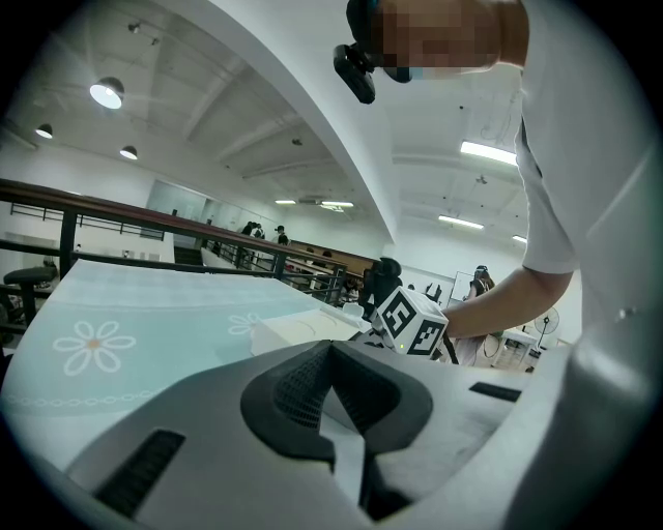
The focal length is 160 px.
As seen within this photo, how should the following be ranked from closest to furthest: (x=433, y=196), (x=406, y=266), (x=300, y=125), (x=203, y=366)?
(x=203, y=366) → (x=300, y=125) → (x=433, y=196) → (x=406, y=266)

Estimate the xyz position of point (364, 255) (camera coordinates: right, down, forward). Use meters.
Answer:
(1.218, -0.333, 5.694)

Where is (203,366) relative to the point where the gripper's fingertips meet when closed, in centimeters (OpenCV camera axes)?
(-23.6, 13.1, 9.2)

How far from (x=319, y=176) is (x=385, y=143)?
265.7 cm

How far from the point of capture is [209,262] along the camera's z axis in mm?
4653

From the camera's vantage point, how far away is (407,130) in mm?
2236

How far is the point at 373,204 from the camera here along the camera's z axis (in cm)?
273.5

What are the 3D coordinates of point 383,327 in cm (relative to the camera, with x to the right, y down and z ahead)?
(8.2, 10.0, 22.8)

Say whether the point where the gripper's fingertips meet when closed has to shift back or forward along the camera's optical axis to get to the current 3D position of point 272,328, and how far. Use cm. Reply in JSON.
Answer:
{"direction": "forward", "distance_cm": 17.9}

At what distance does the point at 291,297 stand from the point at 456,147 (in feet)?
12.317

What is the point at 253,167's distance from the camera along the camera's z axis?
192.67 inches

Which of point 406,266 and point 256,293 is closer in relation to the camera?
point 256,293

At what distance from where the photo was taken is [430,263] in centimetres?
486.1

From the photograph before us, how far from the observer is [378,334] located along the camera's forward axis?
9.67 inches

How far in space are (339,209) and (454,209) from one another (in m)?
3.879

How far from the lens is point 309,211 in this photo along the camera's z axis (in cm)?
634.1

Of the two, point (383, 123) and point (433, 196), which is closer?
point (383, 123)

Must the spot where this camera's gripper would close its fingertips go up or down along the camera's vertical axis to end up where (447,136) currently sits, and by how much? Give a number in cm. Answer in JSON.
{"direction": "up", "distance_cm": 238.4}

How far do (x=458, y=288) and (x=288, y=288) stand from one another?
5673mm

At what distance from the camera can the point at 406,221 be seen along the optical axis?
527.9 cm

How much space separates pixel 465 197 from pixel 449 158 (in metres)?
1.547

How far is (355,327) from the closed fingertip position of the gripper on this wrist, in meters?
0.353

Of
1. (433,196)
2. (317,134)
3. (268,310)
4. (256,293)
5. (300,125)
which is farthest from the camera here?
(433,196)

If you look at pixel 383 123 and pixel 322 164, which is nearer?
pixel 383 123

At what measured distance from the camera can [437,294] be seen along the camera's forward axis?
4.573 meters

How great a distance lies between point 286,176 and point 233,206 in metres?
2.650

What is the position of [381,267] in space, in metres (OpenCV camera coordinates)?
(0.534, 0.037, 1.606)
